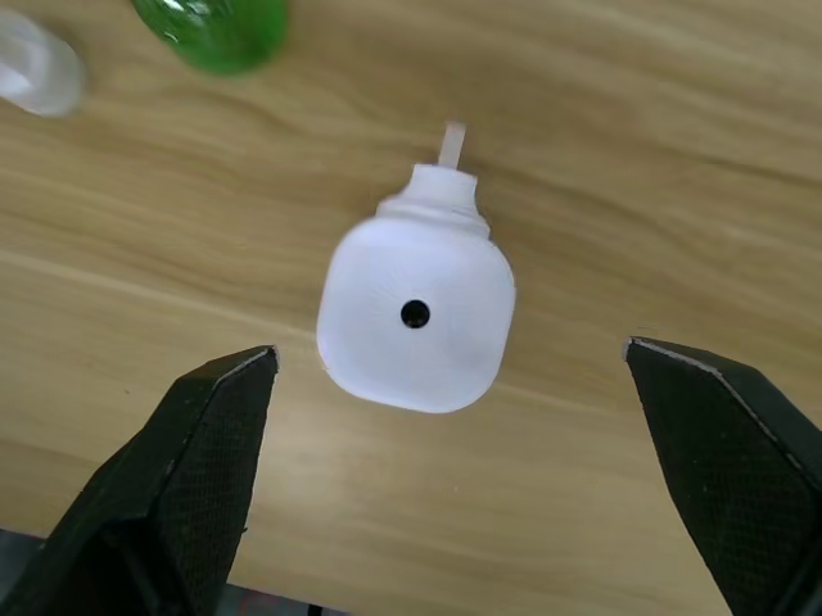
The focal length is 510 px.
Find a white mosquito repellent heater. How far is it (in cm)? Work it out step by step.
Pixel: (420, 291)
Opposite edges: (339, 245), (514, 285)
Span in the image = √((514 − 339)² + (285 − 245)²) = 180 px
Real span ≈ 5.2 cm
Depth = focal length × real span / span in the image = 510 × 5.2 / 180 = 14.7 cm
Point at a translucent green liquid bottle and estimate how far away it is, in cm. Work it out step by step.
Pixel: (226, 37)
Opposite edges: (159, 37), (283, 37)
Span in the image = 283 − 159 = 124 px
Real span ≈ 3.9 cm
Depth = focal length × real span / span in the image = 510 × 3.9 / 124 = 16.0 cm
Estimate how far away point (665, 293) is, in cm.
19.0
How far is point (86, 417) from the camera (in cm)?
18.5
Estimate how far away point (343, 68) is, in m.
0.180
